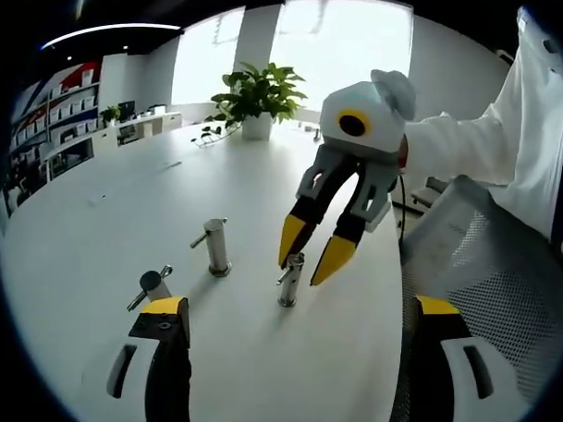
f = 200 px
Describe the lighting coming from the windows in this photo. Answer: The windows are very bright and look washed out to white.
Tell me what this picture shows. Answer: A robotic gripper with yellow-tipped fingers reaches for one of several small metal cylinders on a white table in a bright room with a leafy potted plant.
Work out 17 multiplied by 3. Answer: 17 multiplied by 3 is 51.
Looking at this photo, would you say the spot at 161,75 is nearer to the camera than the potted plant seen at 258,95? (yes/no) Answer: no
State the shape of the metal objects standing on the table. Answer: They are upright cylinders with a thin rod sticking out near the top.
